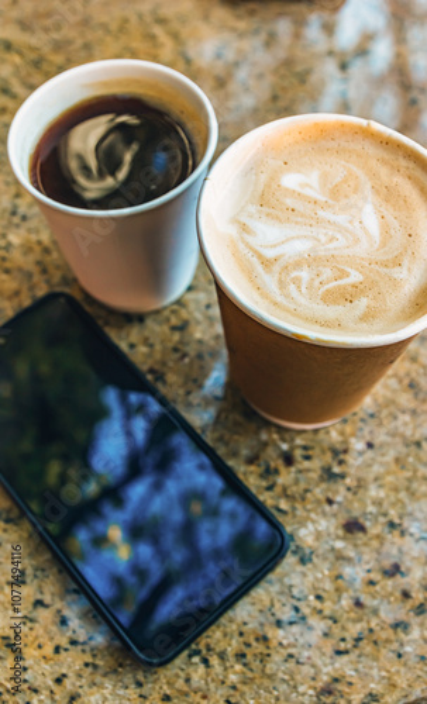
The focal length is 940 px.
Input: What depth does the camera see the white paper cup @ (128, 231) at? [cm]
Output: The depth is 34.9 centimeters.
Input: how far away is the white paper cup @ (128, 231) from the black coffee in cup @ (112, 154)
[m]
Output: Looks like 0.041 meters.
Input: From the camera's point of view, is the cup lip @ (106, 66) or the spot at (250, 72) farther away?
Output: The spot at (250, 72), it's more distant.
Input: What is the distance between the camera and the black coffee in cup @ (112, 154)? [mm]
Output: It's roughly 371 millimeters from the lens.
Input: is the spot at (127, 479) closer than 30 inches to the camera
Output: Yes.
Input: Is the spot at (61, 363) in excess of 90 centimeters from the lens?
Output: No.
